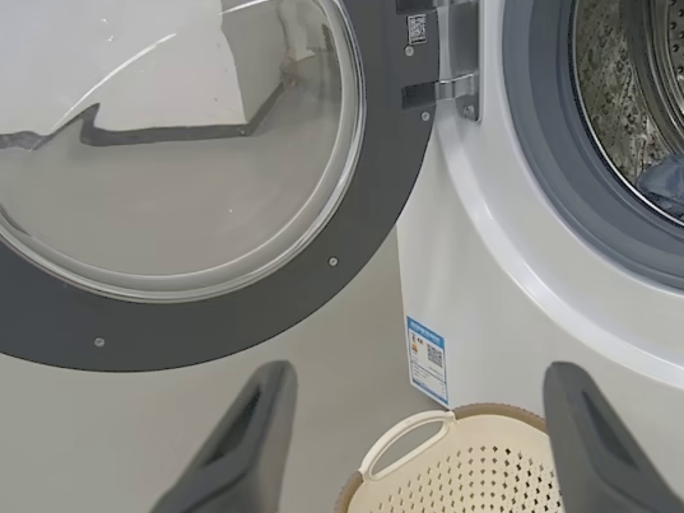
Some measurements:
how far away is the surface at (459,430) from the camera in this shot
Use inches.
22.6 inches
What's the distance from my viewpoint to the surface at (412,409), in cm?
76.7 centimetres
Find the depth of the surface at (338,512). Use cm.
48.6 centimetres
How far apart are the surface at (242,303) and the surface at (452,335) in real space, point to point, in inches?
9.8 inches
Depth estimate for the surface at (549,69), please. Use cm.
49.2 centimetres
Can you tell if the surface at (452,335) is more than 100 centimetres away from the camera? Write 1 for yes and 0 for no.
0
